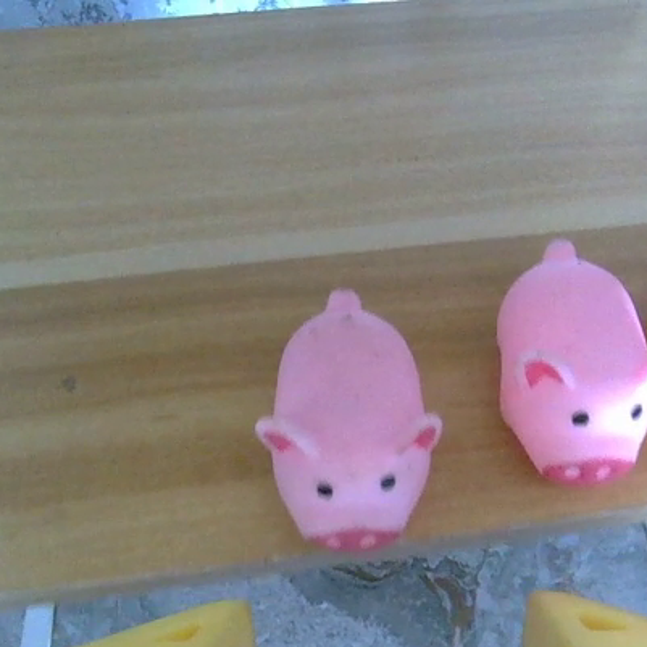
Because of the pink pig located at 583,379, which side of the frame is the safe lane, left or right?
Left
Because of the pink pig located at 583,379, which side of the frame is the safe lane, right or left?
Left
